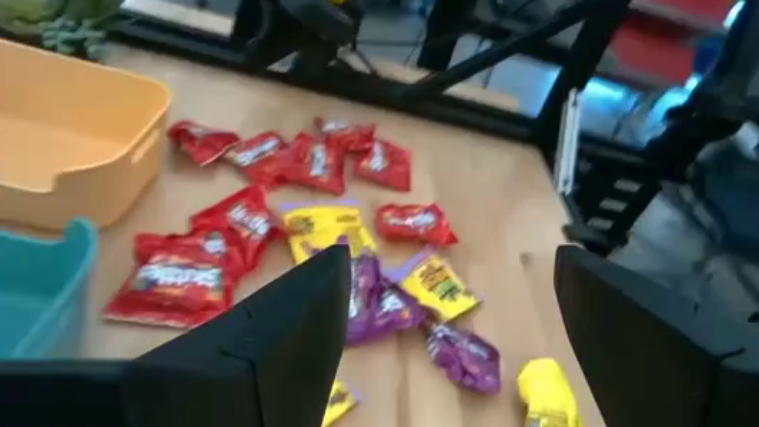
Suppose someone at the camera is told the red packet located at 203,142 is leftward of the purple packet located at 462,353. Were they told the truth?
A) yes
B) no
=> A
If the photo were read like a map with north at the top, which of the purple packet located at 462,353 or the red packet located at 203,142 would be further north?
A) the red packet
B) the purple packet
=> A
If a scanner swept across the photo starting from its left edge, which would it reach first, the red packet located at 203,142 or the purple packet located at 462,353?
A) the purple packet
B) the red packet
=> B
